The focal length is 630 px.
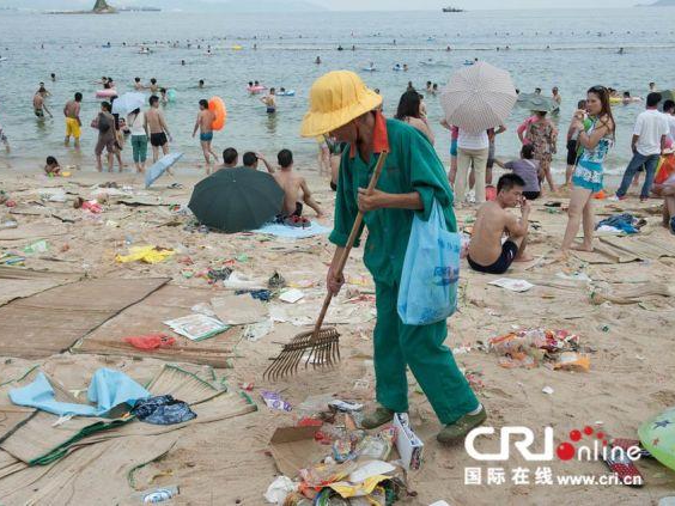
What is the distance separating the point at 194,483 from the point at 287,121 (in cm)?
1878

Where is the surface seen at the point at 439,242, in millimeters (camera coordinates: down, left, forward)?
(-50, -475, 2938)

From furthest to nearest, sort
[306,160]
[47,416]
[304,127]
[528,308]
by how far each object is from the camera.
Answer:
[306,160] → [528,308] → [47,416] → [304,127]

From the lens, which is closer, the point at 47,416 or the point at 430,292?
the point at 430,292

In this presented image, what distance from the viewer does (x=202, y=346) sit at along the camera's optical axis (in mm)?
4566

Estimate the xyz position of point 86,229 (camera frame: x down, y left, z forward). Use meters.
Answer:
(-0.30, 3.11, 7.80)

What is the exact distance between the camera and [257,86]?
27363mm

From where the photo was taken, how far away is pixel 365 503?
9.09ft

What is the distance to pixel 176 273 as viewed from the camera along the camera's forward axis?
630cm

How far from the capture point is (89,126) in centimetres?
2013

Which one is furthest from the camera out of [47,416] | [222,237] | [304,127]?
[222,237]

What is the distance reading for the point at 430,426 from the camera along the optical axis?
349 centimetres

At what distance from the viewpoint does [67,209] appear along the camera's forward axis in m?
8.72

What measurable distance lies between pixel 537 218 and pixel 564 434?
5.97 m

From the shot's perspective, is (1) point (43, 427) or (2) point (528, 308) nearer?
(1) point (43, 427)

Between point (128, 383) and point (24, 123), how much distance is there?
64.6 ft

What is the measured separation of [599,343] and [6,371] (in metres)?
4.11

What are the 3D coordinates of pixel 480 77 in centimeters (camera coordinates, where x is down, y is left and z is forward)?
(-234, -191, 843)

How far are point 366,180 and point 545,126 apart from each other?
817cm

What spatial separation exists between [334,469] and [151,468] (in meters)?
0.93

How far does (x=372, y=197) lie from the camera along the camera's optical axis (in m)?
2.89

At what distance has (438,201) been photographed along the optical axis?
2.97 metres

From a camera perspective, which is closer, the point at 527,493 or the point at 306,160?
the point at 527,493
